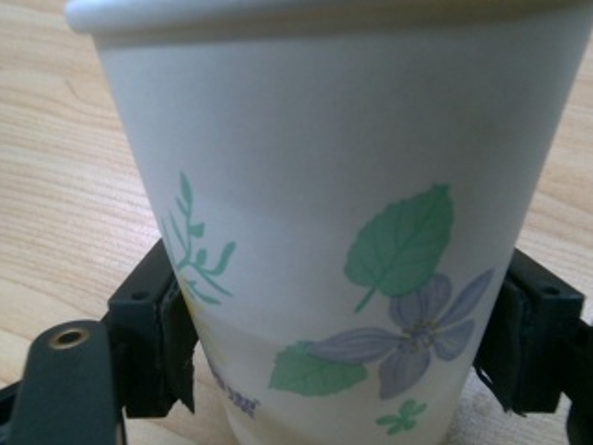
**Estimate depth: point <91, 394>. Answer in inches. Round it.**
approx. 2 inches

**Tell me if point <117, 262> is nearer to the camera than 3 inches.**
no

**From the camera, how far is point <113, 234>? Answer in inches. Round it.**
approx. 6 inches

